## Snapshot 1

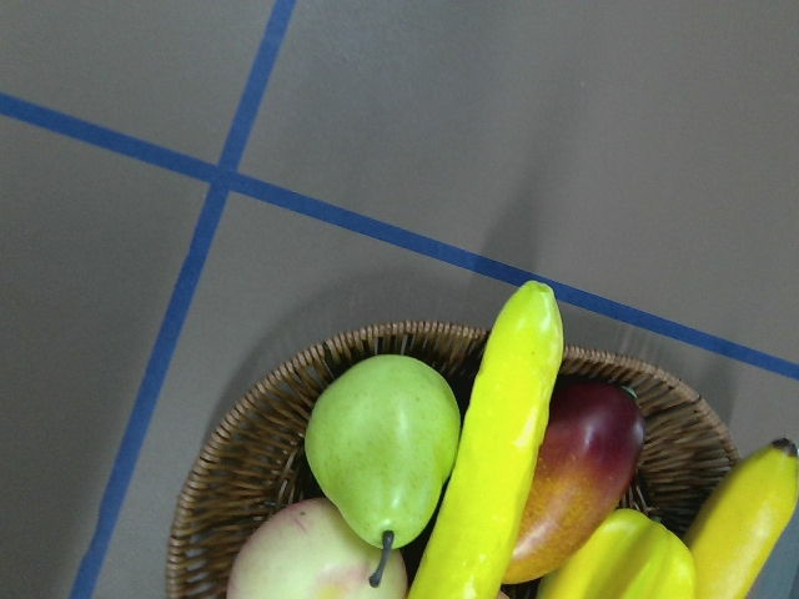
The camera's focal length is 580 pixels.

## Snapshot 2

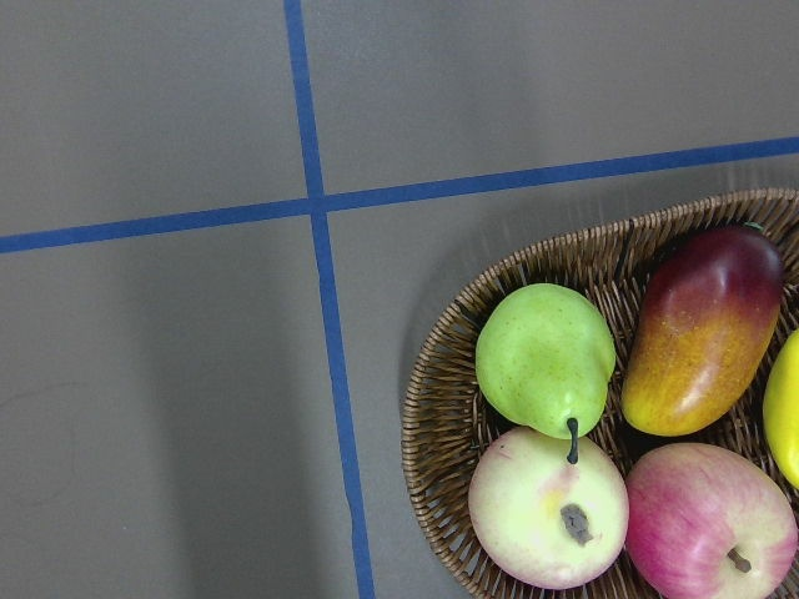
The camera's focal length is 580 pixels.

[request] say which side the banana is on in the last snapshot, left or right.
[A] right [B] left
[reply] A
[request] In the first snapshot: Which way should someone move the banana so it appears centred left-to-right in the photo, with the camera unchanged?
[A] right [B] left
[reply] B
